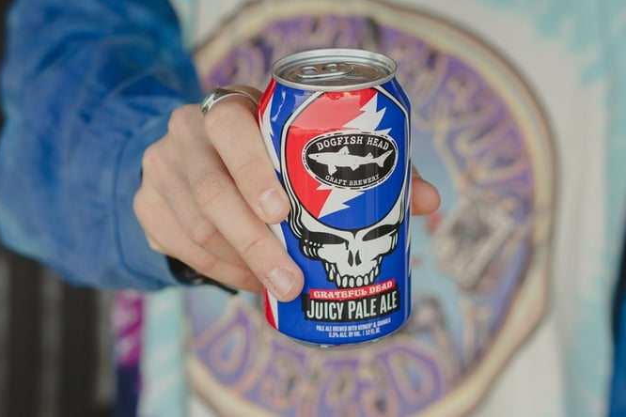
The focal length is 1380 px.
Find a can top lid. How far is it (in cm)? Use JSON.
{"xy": [334, 69], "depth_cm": 60.0}
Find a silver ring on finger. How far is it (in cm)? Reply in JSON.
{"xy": [222, 96], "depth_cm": 59.5}
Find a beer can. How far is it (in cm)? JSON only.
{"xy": [340, 193], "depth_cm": 57.3}
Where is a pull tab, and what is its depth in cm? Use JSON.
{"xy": [323, 70], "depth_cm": 60.0}
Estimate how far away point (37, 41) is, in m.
0.777
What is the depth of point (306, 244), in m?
0.587
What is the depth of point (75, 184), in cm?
70.8
